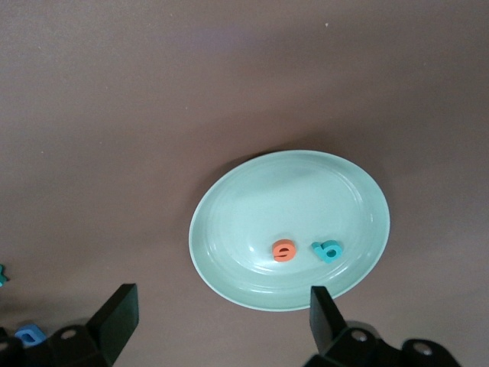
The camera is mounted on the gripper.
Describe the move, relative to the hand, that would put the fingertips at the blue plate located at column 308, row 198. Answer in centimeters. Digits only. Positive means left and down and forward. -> (-7.4, -3.1, 13.4)
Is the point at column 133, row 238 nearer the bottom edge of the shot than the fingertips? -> no
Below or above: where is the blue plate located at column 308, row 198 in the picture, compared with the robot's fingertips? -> above
